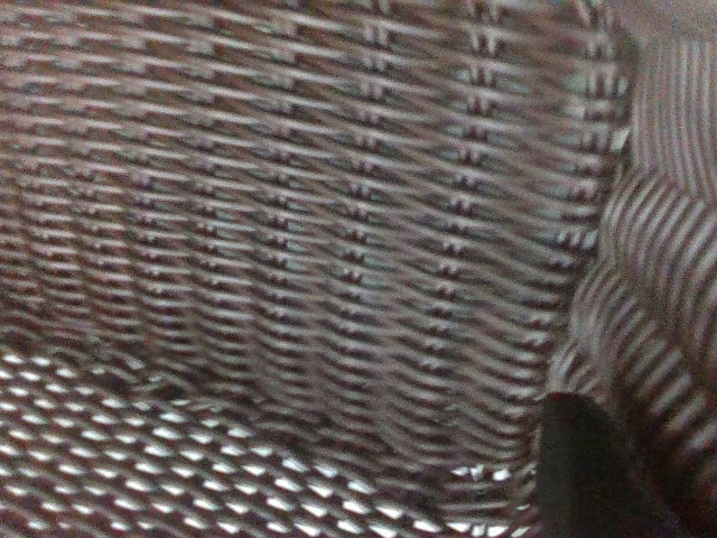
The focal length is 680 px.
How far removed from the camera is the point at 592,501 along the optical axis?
9.0 centimetres

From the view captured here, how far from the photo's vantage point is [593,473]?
3.80 inches

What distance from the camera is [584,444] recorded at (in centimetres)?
10.5

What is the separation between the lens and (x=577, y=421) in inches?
4.39

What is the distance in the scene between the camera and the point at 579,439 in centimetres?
10.6
